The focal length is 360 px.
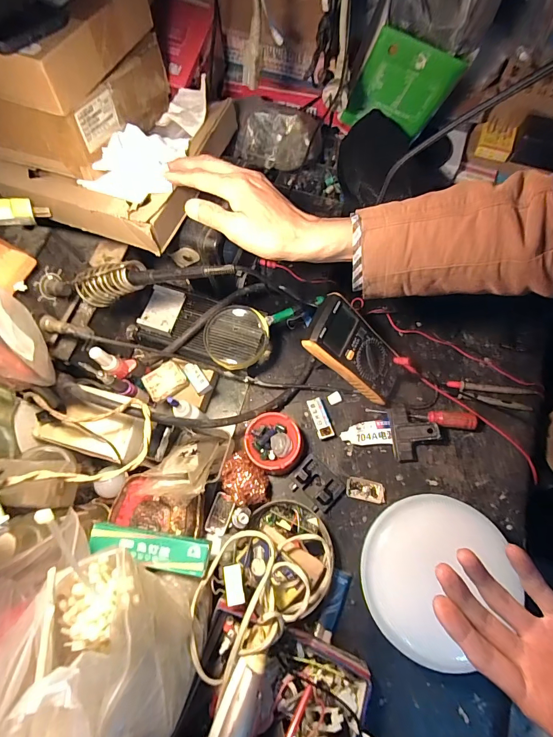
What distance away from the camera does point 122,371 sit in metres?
0.481

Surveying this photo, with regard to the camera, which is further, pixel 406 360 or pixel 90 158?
pixel 406 360

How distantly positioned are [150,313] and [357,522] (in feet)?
1.404

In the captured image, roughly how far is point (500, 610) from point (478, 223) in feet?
1.075

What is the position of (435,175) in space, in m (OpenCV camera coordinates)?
(0.271, -0.331, 0.615)

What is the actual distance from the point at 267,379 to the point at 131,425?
0.218 metres

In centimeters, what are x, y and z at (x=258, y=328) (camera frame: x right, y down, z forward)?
(-2.7, -6.1, 54.4)

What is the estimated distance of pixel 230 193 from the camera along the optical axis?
0.357m

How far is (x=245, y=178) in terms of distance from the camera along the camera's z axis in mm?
355

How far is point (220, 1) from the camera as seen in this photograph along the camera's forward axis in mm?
512

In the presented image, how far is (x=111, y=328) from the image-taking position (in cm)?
53.4

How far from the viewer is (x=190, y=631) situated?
14.54 inches

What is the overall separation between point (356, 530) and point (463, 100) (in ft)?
2.241

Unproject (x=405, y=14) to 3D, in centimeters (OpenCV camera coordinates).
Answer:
(15.9, -43.7, 44.3)

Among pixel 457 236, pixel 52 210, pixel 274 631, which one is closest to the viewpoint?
pixel 457 236

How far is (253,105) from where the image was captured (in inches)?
21.36

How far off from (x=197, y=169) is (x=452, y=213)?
10.13 inches

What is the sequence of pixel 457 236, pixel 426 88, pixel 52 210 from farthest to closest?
1. pixel 426 88
2. pixel 52 210
3. pixel 457 236

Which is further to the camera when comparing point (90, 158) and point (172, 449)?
point (172, 449)

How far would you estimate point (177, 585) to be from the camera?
0.413m

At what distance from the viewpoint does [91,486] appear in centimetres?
51.4

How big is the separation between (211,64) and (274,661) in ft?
2.693

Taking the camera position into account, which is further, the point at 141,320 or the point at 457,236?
the point at 141,320
